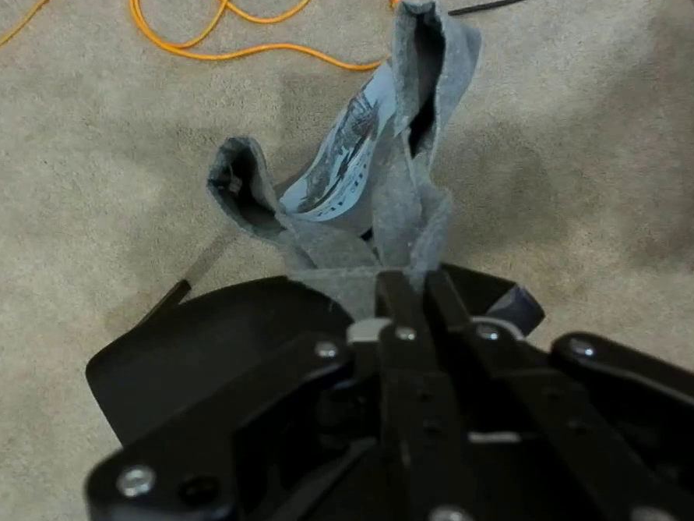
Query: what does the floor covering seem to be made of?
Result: soft carpet fibres
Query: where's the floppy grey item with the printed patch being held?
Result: it's held at the tips of the black gripper's fingers.
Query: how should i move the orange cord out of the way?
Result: lift it gently, don't yank
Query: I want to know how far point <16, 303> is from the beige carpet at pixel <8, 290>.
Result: roughly 3.4cm
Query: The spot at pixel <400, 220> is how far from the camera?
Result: roughly 17.8cm
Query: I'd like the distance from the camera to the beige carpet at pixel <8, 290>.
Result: roughly 121.8cm
